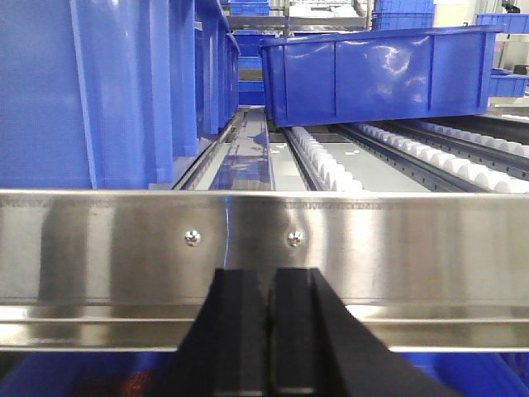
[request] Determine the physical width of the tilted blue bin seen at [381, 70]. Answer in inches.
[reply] Somewhere near 6.7 in.
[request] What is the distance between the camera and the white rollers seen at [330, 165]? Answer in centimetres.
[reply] Around 44.1 cm.
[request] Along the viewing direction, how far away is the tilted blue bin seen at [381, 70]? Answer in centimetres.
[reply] The camera is 81.1 cm from the tilted blue bin seen at [381, 70].
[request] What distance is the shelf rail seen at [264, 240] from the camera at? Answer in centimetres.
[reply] Around 23.0 cm.
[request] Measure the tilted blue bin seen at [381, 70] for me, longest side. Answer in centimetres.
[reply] It measures roughly 44.4 cm.
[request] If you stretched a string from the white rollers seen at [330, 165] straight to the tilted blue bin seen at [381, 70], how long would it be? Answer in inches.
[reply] Roughly 17.7 in in a straight line.
